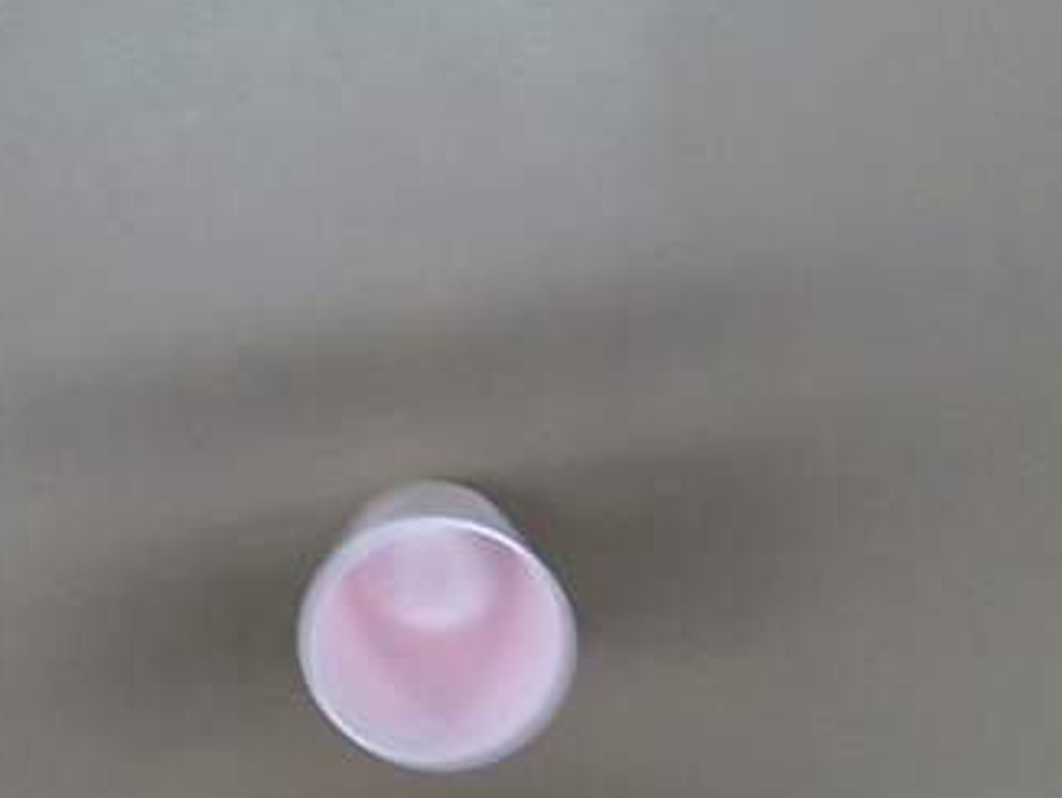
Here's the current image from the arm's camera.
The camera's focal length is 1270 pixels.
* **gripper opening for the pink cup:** 8 centimetres
